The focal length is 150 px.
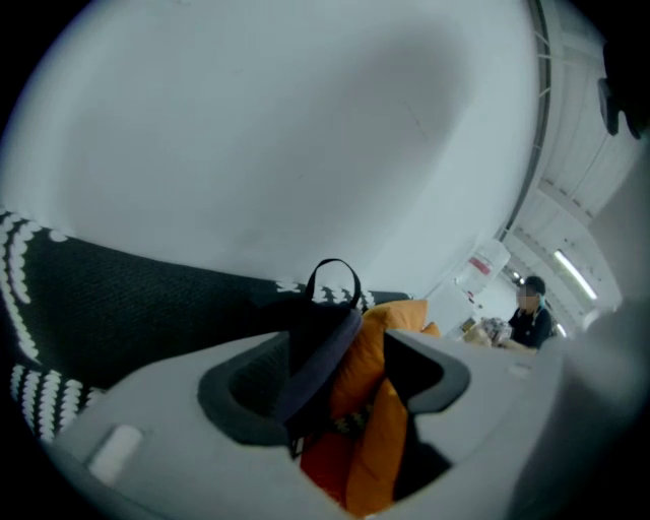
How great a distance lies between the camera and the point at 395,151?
0.23m

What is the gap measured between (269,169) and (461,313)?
4.988ft

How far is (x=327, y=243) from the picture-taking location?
0.30 m

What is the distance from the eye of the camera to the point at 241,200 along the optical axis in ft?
0.60

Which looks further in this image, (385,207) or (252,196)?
(385,207)

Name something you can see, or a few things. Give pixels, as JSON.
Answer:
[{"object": "backpack", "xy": [318, 331]}]

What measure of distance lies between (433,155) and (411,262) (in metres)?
0.36

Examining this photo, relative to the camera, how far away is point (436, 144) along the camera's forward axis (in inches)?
9.89

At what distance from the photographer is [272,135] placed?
15.1 centimetres

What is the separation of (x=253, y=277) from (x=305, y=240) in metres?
0.13

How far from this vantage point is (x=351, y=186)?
24.3cm

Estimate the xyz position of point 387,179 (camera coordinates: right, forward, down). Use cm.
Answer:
(10.8, 26.4, -15.2)

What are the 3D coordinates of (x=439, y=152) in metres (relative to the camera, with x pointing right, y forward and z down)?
(0.253, 0.270, -0.248)

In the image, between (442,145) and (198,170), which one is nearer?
(198,170)

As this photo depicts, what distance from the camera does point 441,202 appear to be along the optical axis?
0.39 meters

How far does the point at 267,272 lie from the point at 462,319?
1467mm

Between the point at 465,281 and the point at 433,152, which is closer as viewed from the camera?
the point at 433,152

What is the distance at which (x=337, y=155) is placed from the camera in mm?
199
